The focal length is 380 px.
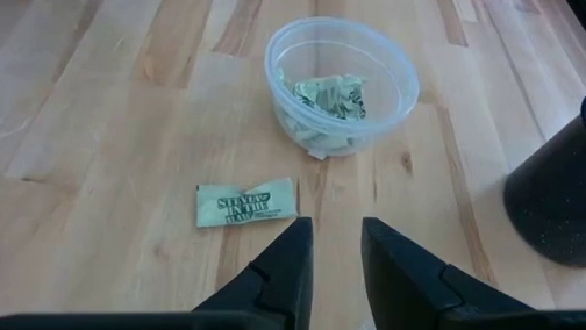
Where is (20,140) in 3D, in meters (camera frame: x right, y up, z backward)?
(-0.169, 0.015, -0.241)

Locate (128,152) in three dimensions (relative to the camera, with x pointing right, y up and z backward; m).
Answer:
(-0.106, 0.008, -0.249)

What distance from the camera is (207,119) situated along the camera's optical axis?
27.6cm

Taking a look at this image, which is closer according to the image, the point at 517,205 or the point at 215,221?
the point at 215,221

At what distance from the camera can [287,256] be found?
7.9cm

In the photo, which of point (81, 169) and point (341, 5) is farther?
point (341, 5)

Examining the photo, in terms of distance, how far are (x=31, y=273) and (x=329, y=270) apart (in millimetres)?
159

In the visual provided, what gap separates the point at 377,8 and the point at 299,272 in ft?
1.27

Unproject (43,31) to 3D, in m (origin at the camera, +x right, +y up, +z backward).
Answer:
(-0.189, 0.101, -0.296)

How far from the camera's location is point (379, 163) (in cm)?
28.0

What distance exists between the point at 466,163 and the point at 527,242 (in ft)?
0.24

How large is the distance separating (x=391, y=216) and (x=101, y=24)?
0.27 metres

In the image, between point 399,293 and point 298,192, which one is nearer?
point 399,293

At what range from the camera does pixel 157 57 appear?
11.88 inches

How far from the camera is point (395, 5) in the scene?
411 millimetres

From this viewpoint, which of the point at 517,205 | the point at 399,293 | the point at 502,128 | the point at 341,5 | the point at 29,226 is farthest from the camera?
the point at 341,5

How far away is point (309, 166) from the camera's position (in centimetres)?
26.7

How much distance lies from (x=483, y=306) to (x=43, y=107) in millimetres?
285

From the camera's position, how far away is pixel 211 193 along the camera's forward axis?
238 mm

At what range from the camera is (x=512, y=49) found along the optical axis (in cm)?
40.5

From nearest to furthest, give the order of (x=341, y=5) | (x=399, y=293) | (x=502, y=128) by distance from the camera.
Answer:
(x=399, y=293) → (x=502, y=128) → (x=341, y=5)

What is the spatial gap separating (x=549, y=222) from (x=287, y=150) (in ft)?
0.60

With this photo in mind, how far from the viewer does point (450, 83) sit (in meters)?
0.35
